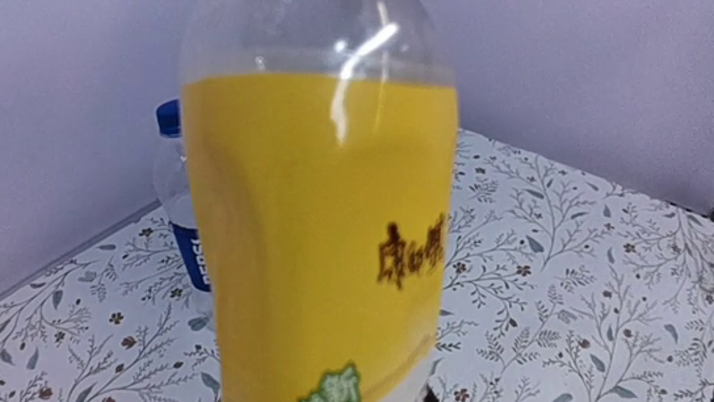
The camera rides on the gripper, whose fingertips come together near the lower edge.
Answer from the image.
Going by the picture from the wrist, should the gripper shift up or shift down to point at the bottle at column 320, row 96? Answer: Go up.
Along the approach axis, how far is the cap at column 168, row 121 ahead of the jaws? Answer: Approx. 9.2 inches.
how much to nudge the hand left or right for the cap at column 168, row 121 Answer: Should be 4.6 inches to the left.
